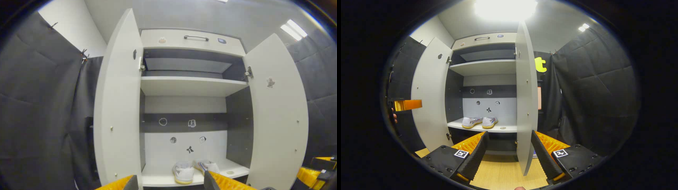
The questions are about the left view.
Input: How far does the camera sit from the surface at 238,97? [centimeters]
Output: 64.4
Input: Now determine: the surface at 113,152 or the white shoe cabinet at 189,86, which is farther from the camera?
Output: white shoe cabinet at 189,86
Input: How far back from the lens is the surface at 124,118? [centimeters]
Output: 29.7
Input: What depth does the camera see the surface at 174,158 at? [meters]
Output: 0.683
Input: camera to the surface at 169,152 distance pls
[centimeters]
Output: 68.8
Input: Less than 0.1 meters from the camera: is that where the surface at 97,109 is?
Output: no
